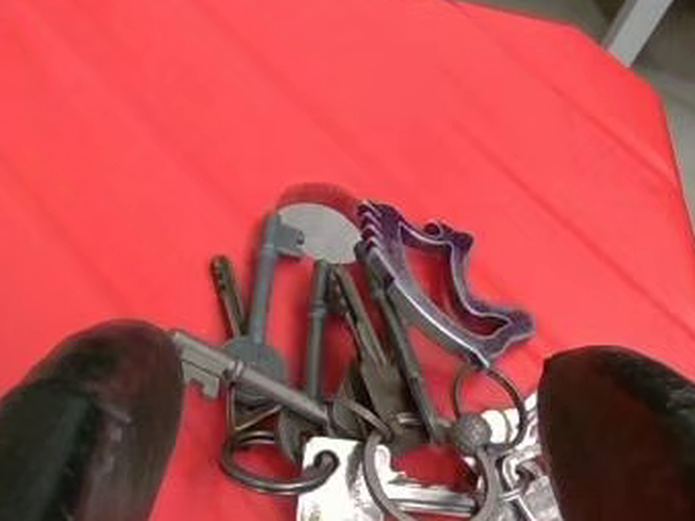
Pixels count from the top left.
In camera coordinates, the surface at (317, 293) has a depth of 22.5cm.
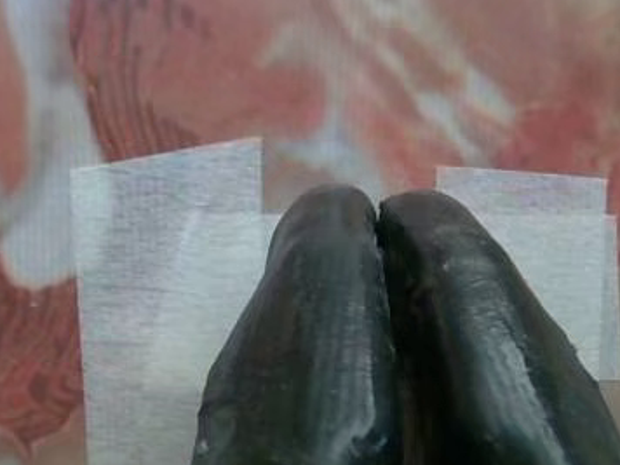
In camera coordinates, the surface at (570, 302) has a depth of 14.0cm.
